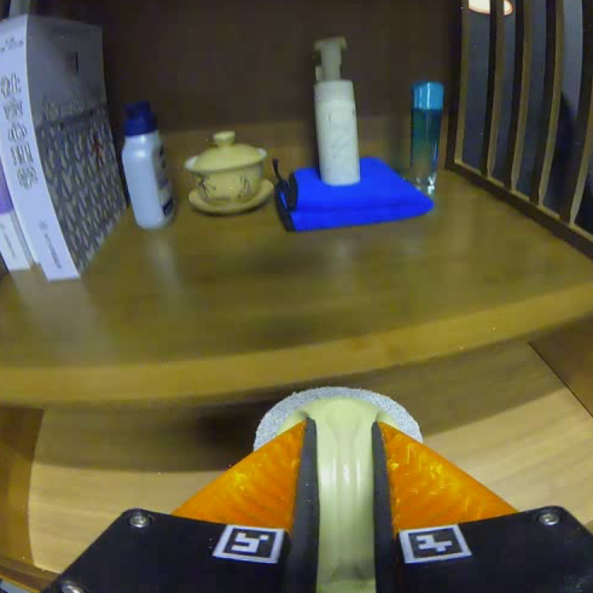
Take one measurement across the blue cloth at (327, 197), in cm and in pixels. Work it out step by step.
Real size ≈ 13.6 cm
Endpoints: (278, 206), (411, 183)
Apparent size = √((411 − 278)² + (206 − 183)²) = 135 px
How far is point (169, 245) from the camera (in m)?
0.33
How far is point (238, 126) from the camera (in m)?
0.43
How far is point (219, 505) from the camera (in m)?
0.08
